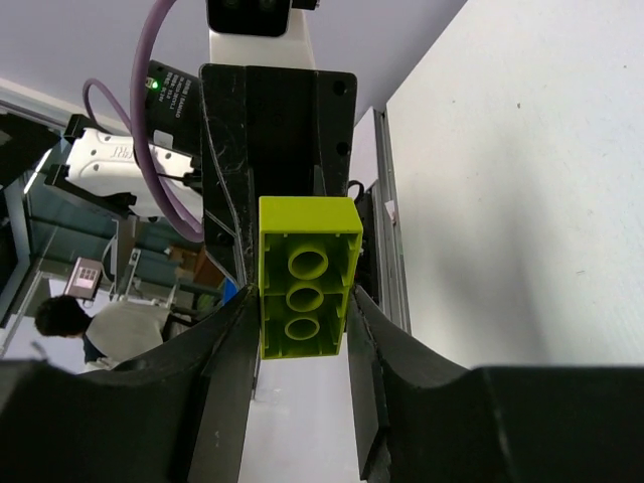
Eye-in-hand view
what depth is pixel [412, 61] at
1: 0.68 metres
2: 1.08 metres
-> 1
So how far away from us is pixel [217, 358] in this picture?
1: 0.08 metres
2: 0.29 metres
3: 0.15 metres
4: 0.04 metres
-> 1
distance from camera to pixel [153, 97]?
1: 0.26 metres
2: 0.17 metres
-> 1
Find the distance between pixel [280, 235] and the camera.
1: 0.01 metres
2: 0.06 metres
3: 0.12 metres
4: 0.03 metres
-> 3
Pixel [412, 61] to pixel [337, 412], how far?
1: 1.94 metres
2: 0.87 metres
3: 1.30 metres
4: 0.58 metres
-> 4
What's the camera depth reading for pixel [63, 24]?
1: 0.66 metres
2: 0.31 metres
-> 1
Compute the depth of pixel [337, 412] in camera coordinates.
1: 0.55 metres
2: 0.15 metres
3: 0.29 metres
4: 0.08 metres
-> 1
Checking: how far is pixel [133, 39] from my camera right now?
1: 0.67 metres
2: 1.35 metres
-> 1
